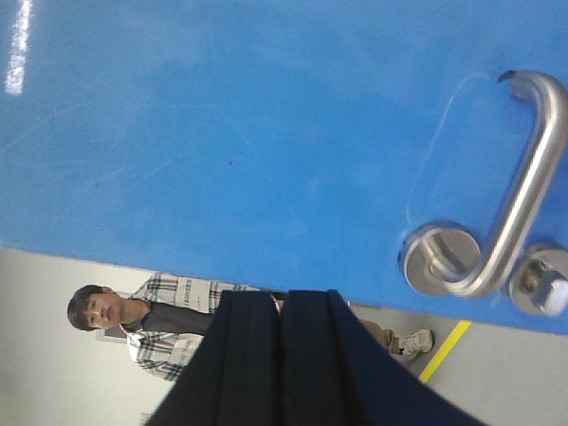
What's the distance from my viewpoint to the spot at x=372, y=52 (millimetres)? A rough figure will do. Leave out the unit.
241

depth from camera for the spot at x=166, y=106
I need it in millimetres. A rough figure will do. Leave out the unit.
250

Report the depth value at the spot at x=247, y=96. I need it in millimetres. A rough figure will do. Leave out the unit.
249

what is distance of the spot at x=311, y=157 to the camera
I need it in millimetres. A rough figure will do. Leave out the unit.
265

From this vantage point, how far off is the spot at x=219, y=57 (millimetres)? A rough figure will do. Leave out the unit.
240

